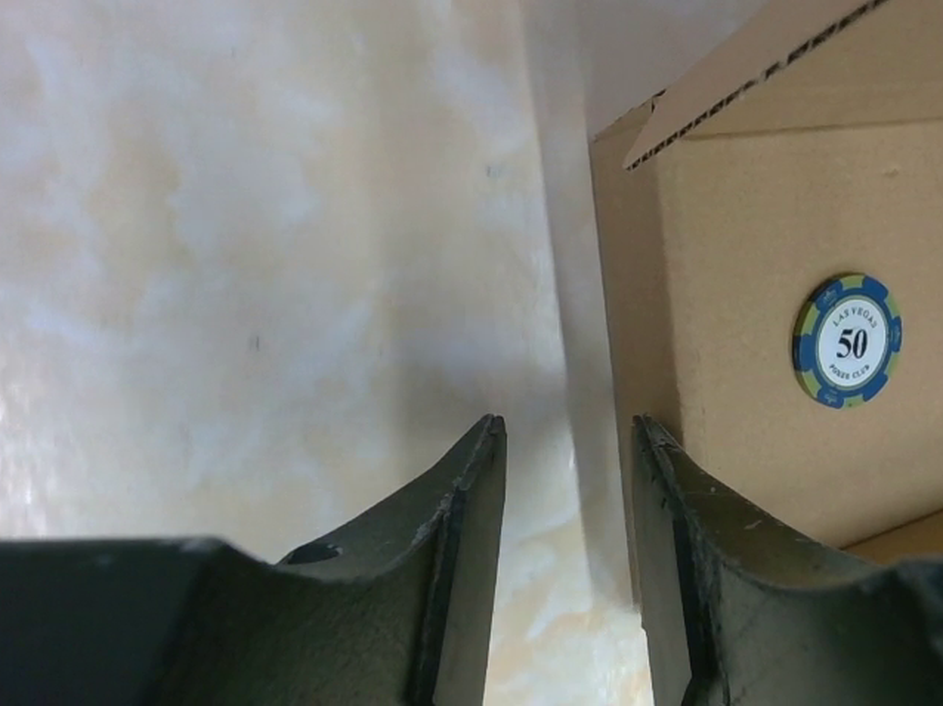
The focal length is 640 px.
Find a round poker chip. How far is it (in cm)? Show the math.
Location: (846, 337)
Edge pixels: (823, 404), (870, 276)
Span in pixels = √((870 - 823)² + (404 - 276)²) = 136 px
Real span ≈ 3.9 cm
Distance = focal length × real span / span in pixels = 640 × 3.9 / 136 = 18.4 cm
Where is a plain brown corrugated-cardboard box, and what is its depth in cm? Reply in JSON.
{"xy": [899, 138], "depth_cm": 18.2}
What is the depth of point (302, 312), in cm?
13.5
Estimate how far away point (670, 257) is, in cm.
14.3
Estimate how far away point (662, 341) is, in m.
0.149
